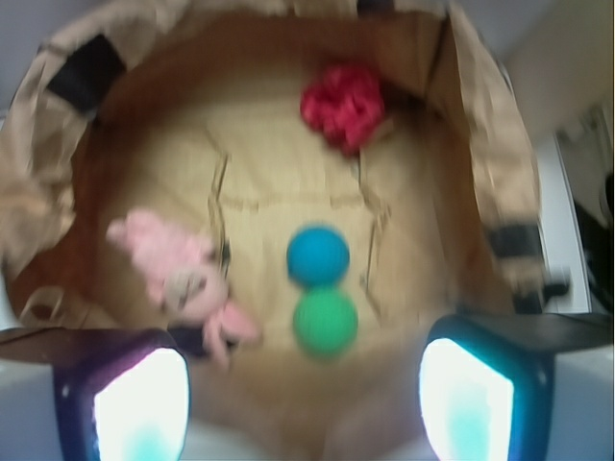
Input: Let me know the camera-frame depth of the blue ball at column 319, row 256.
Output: Around 19.5 cm.
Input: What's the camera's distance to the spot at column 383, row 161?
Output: Around 23.0 cm.
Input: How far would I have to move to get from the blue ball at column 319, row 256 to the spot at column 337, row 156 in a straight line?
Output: Around 8.3 cm.
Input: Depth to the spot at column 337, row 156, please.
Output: Around 23.3 cm.
